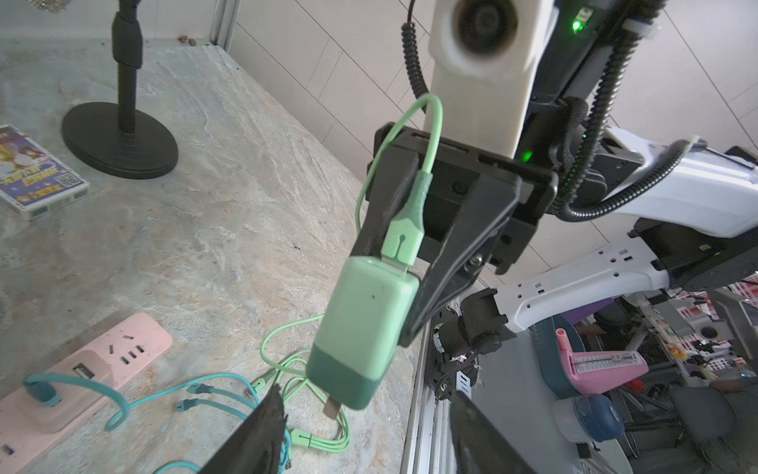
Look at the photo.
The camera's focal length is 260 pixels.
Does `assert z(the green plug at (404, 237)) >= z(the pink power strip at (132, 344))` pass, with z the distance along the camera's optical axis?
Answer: No.
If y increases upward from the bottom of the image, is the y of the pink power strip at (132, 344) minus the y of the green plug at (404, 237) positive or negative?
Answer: Negative.
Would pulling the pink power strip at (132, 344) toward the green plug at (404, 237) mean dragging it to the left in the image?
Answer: No.
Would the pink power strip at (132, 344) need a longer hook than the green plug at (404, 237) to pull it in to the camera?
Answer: Yes.
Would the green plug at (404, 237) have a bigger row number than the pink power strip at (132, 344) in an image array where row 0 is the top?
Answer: No.
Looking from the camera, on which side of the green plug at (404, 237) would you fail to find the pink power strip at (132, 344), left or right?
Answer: Right.
